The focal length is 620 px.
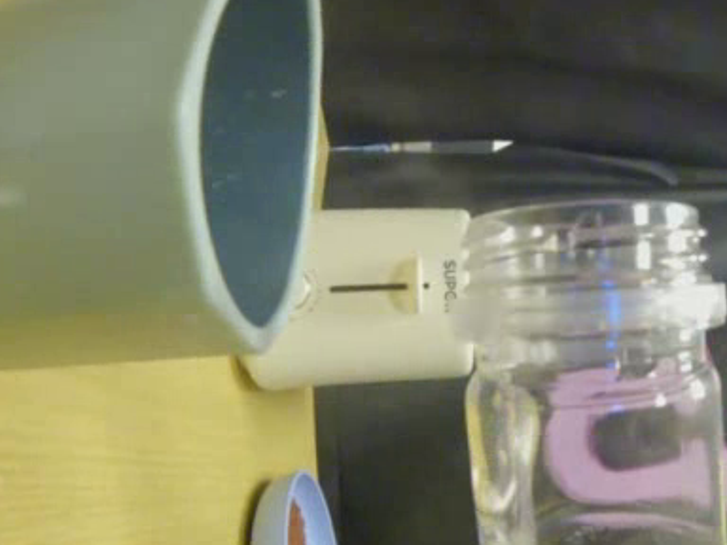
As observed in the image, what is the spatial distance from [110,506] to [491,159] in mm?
988

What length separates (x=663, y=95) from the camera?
0.870 metres

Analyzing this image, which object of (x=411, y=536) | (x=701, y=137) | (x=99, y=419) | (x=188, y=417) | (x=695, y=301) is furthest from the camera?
(x=701, y=137)

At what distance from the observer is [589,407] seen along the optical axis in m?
0.079

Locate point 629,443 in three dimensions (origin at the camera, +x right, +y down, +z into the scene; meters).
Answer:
(0.036, 0.027, 0.077)

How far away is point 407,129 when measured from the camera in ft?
3.251

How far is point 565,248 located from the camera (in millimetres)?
84

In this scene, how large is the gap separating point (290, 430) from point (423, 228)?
8.89 inches

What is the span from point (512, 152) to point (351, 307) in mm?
804

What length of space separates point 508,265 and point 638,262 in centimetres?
1.9

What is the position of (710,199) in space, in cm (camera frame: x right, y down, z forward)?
(63.8, -18.6, 105.3)

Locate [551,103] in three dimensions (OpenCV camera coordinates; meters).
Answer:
(0.265, -0.312, 0.921)

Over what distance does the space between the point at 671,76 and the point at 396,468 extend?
76.3 centimetres

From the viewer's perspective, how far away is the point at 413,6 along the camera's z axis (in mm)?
699

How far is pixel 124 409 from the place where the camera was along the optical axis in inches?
10.23

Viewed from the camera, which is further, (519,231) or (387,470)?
(387,470)

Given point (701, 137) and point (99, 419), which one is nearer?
point (99, 419)

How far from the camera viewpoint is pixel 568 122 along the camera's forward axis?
3.187 feet

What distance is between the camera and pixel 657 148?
1043 mm

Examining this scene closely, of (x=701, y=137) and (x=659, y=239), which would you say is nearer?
(x=659, y=239)

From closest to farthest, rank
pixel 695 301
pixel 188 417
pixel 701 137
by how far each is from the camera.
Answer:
pixel 695 301
pixel 188 417
pixel 701 137

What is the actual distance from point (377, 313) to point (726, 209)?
0.942 meters

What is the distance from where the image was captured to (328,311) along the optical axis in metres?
0.401
